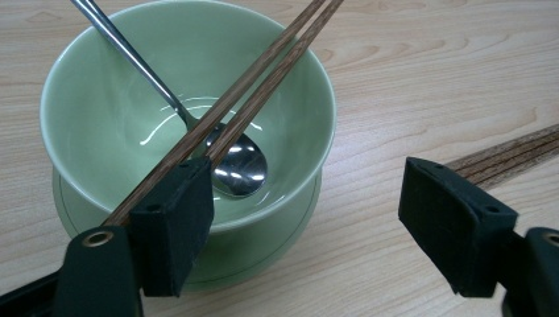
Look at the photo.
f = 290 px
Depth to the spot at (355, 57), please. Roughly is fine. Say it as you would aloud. twenty-six centimetres
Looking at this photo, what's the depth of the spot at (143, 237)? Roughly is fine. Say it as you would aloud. seven centimetres
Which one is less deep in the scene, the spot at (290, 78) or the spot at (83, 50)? the spot at (83, 50)
